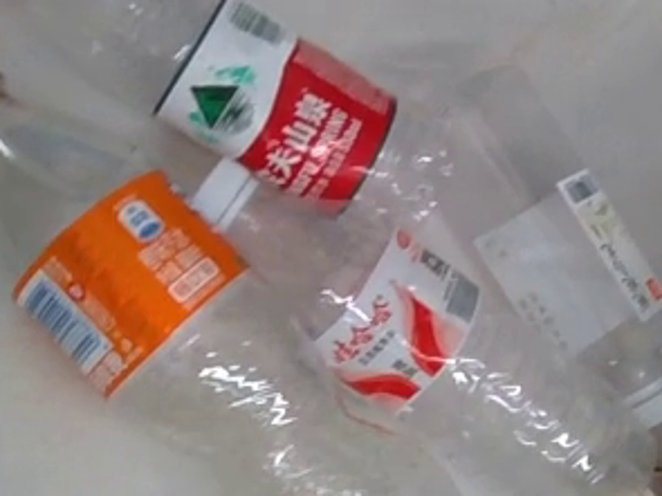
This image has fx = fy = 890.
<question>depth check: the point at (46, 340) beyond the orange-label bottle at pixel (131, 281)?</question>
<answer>Yes</answer>
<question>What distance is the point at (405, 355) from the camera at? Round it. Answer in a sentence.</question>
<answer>The point at (405, 355) sits about 34 centimetres away.</answer>
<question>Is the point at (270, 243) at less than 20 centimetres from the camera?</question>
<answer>No</answer>
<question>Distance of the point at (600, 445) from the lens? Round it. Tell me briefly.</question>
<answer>About 37 centimetres from the camera.</answer>
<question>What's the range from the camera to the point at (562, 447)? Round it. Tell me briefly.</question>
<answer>Maybe 36 centimetres.</answer>
